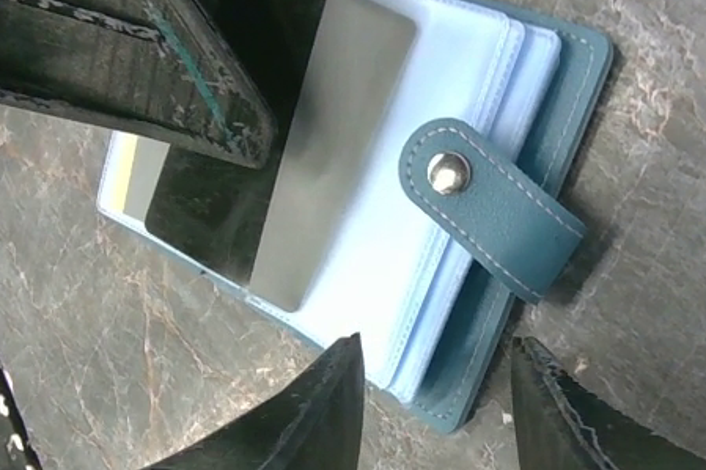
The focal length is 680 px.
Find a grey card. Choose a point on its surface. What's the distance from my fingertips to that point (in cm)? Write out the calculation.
Where the fingertips would meet: at (435, 351), depth: about 15.0 cm
Grey card: at (365, 32), depth: about 17.2 cm
Forward = object depth - fingertip depth = 17.2 - 15.0 = 2.2 cm
Right of the fingertips: about -1.8 cm
Down from the fingertips: about -7.8 cm
Straight-line distance = sqrt(forward^2 + right^2 + down^2) = sqrt(2.2^2 + (-1.8)^2 + (-7.8)^2) = 8.3 cm
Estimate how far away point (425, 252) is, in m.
0.163
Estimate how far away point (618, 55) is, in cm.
15.4
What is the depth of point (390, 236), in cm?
16.8
